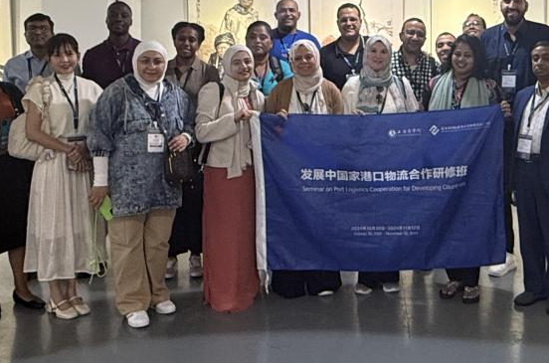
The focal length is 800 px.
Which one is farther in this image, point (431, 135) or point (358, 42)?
point (358, 42)

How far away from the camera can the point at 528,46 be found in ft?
16.1

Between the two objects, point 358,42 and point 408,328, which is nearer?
point 408,328

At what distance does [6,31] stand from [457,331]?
6186mm

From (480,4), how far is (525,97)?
405 centimetres

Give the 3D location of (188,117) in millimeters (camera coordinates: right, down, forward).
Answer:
(-484, -369, 4674)

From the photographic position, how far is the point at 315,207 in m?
4.72

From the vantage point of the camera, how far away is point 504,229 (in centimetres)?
462

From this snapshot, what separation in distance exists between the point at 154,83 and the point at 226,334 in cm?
143

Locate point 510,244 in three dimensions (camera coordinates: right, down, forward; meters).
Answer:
(1.47, 0.39, 4.90)

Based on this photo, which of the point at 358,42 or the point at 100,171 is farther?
the point at 358,42

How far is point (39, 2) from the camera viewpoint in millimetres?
8705

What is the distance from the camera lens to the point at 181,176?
4.54 m

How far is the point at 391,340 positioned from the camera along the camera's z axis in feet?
14.1

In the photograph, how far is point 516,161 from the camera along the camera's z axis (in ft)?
15.0

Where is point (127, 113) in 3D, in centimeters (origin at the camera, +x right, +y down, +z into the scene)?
(-78, -37, 443)

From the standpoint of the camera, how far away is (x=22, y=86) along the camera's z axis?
5897 mm

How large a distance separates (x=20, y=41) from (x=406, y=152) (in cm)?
560

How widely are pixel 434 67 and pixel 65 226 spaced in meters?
2.53

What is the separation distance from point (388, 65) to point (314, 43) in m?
0.48

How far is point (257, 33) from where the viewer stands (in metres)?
5.39
